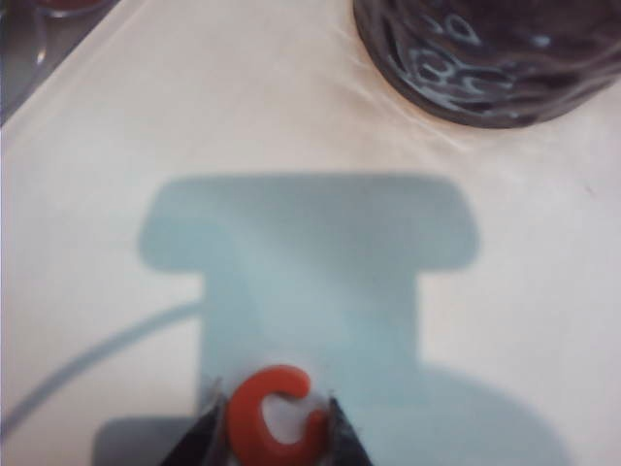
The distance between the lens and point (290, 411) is 0.104 metres.
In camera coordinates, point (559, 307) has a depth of 0.107 metres.
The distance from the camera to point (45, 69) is 0.116 metres.
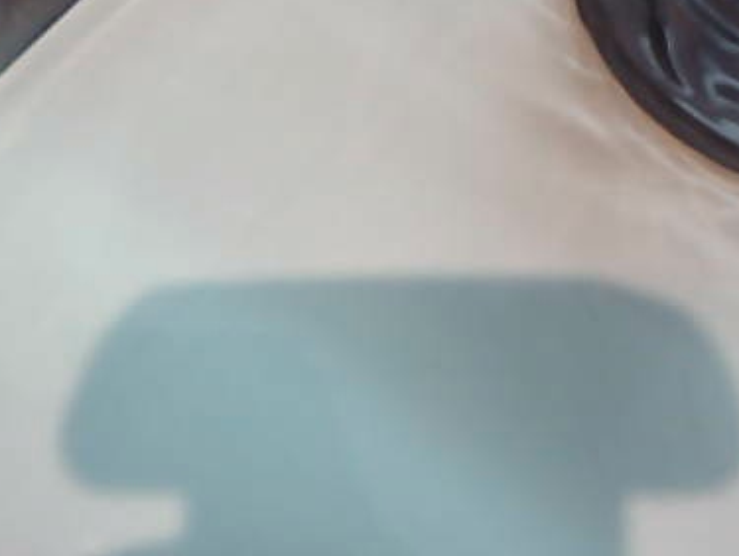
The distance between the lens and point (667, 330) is 0.113 metres.
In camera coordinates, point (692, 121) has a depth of 0.113 metres.
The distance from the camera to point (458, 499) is 0.110 metres.
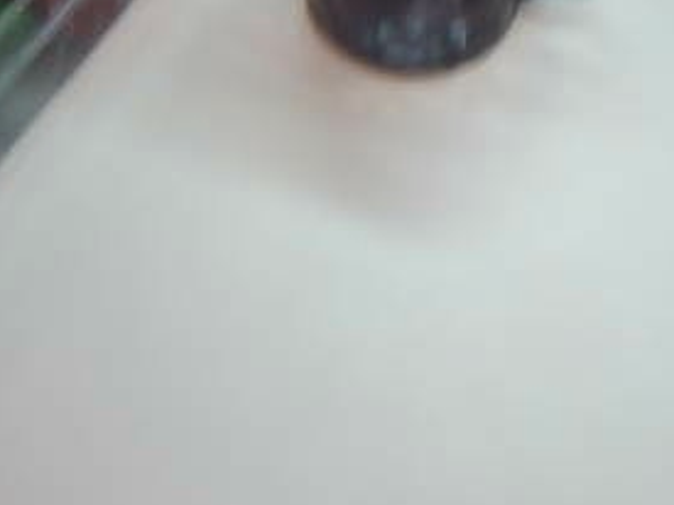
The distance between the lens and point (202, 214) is 0.340 metres.
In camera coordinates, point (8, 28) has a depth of 0.326 metres.
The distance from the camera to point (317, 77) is 0.358 metres.
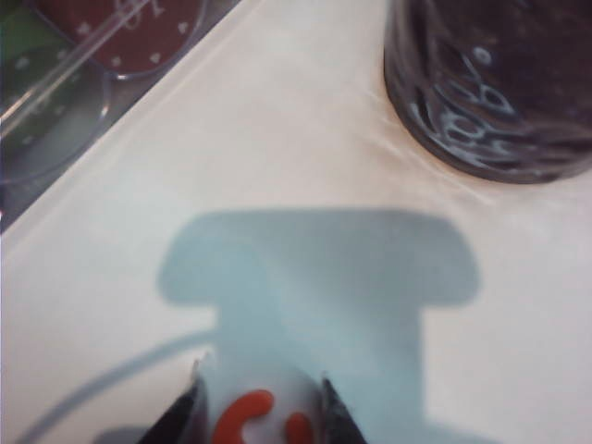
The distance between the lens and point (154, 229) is 0.118 metres.
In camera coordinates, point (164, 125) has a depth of 0.125 metres.
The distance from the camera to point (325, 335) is 0.109 metres.
